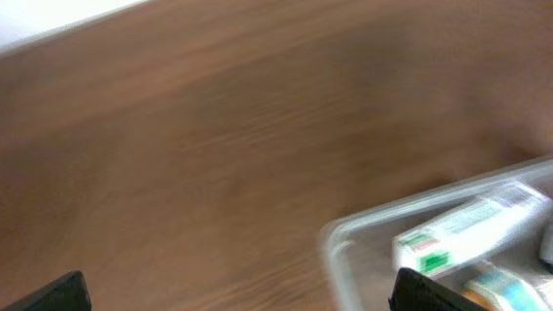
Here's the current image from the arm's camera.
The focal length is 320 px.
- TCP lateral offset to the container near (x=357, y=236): 11.7 cm to the right
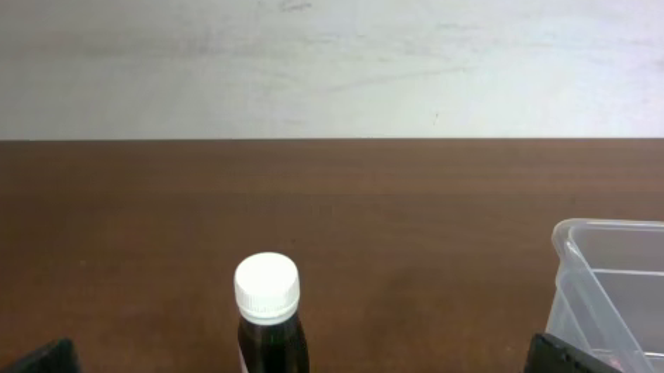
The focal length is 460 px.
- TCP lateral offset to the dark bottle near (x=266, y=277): 1.8 cm to the left
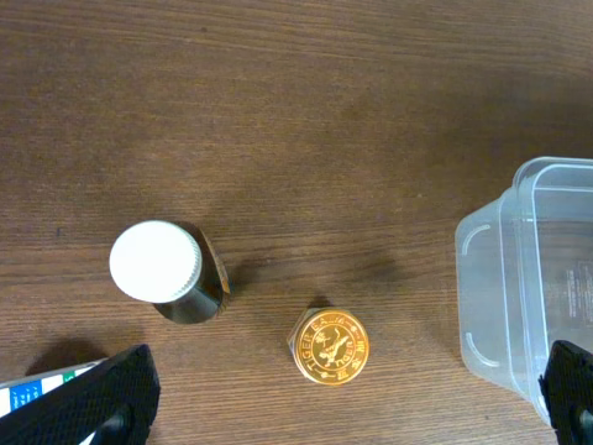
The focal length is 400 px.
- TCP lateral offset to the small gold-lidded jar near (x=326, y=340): 1.4 cm to the left
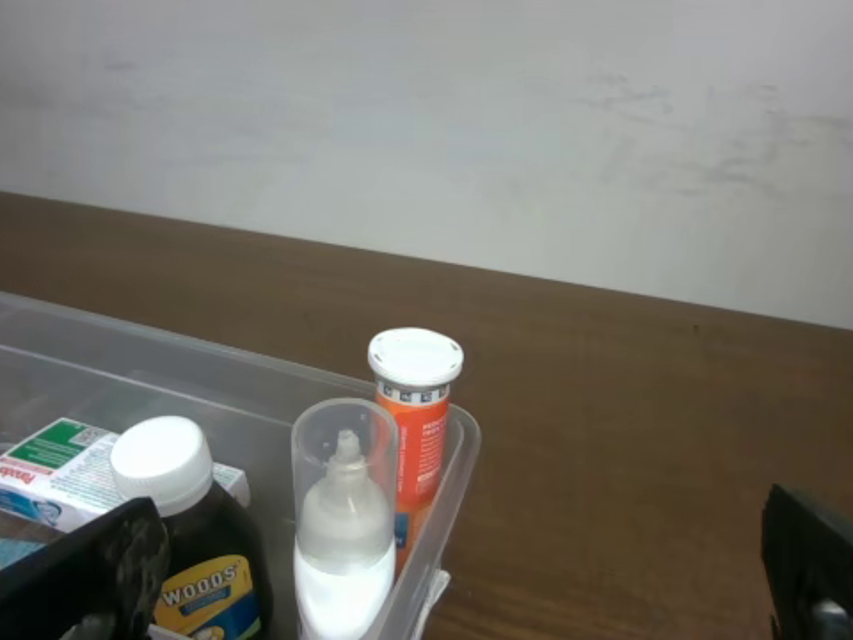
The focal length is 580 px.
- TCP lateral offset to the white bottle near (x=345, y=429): 2.8 cm to the left
